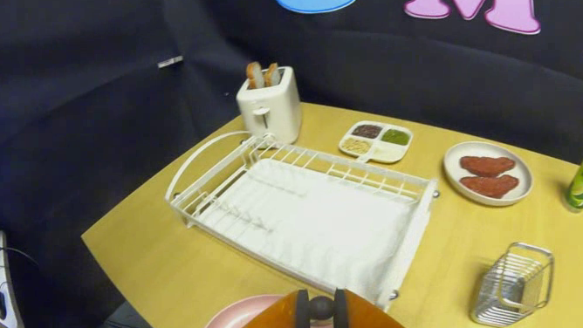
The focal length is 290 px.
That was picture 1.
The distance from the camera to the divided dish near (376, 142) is 24.8 inches.
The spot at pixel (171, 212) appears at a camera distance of 22.4 inches.
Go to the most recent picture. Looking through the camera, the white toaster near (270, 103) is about 23.3 inches away.
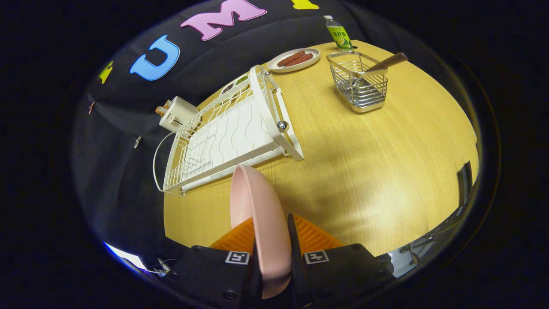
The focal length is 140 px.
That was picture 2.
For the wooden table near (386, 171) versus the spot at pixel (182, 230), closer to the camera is the wooden table near (386, 171).
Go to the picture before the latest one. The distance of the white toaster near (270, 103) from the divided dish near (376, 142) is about 10.2 inches.
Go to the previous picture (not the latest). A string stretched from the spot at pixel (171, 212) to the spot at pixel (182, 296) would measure 9.1 inches.
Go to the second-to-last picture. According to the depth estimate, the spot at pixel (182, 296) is 15.4 inches from the camera.
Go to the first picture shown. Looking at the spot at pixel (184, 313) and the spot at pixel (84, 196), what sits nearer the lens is the spot at pixel (184, 313).
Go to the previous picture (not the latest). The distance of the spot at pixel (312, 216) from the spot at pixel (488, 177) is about 14.3 inches.
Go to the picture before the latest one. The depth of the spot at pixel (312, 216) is 19.0 inches.
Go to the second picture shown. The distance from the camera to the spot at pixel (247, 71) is 22.6 inches.
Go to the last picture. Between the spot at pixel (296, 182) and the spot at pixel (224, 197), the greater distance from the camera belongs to the spot at pixel (224, 197).
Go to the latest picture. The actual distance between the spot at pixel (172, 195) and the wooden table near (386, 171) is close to 25.6 inches.
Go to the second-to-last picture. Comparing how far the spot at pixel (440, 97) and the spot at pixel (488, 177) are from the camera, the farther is the spot at pixel (440, 97).
